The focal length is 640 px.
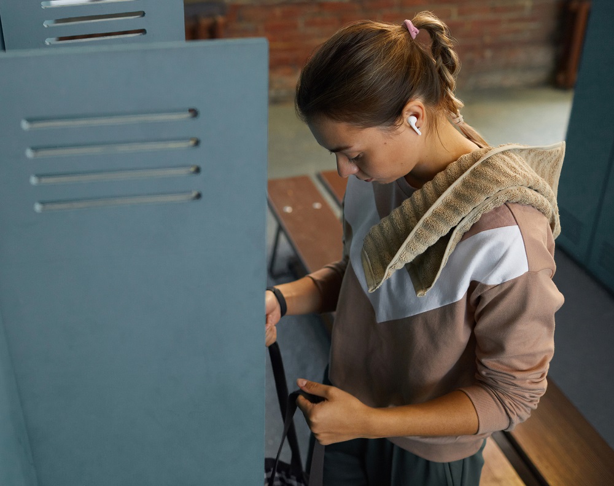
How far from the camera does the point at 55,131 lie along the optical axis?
0.54 m

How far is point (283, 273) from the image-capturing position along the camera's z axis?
3.36m

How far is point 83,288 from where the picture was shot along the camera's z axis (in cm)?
63

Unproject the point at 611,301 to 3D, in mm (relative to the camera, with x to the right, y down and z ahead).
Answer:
(1458, 282, 3051)

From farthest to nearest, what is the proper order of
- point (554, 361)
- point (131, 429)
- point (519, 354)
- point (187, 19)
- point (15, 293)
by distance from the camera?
point (187, 19) > point (554, 361) > point (519, 354) > point (131, 429) > point (15, 293)

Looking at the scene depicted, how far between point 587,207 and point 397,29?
98.5 inches

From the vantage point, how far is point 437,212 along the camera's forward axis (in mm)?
1004

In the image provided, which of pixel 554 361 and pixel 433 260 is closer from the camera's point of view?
pixel 433 260

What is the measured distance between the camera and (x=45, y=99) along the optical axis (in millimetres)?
521

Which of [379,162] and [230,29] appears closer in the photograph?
[379,162]

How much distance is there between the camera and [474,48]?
18.7 feet

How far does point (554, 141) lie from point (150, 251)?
446cm

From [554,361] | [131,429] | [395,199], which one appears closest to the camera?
[131,429]

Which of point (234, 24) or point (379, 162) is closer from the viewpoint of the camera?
point (379, 162)

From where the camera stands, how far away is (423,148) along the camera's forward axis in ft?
3.59

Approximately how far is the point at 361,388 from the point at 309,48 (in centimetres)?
455

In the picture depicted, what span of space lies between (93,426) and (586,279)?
9.85ft

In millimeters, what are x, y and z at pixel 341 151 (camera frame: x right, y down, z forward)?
(58, -152, 1058)

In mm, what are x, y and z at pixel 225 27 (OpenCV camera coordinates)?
(-660, -1730, 5133)

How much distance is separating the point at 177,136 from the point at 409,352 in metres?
0.73

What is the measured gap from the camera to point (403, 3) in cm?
537

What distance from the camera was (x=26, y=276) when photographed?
0.61 metres

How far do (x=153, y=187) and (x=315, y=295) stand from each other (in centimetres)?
85
